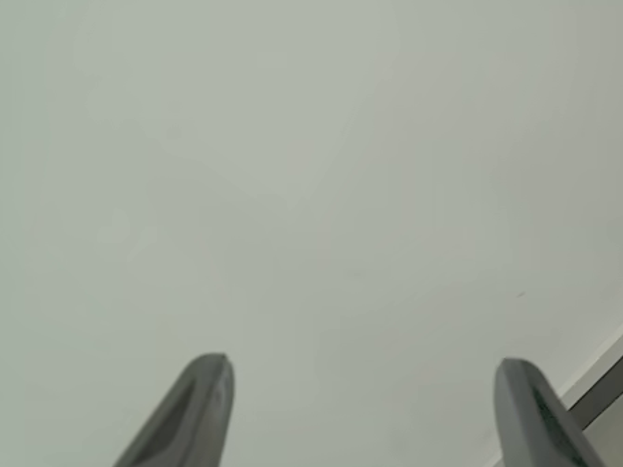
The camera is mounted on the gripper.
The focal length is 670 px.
> If I'm looking through this camera, how far away is the spot at pixel (365, 387)?
~82.4 centimetres.
> Which one is more distant from the lens: the spot at pixel (441, 325) or the spot at pixel (544, 32)?
The spot at pixel (441, 325).
> 50 centimetres — is the spot at pixel (120, 174) closer than that to the camera? Yes or no?
No.
> Report the depth value at the spot at pixel (49, 462).
~93.8 centimetres.
> The spot at pixel (432, 406) nearer to the lens than the spot at pixel (413, 179)? Yes or no?
No.
